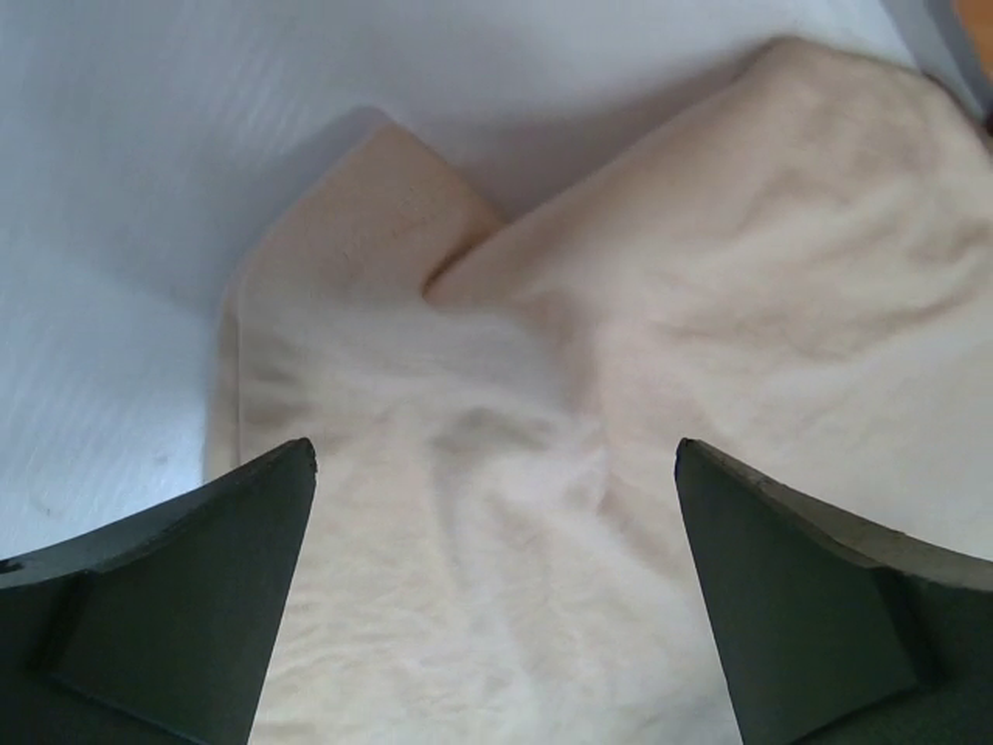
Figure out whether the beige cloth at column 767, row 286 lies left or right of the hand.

Right.

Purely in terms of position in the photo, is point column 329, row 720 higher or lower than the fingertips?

Lower.

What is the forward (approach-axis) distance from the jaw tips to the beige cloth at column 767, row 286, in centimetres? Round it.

7 centimetres.

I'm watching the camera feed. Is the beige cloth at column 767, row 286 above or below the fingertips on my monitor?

Above.

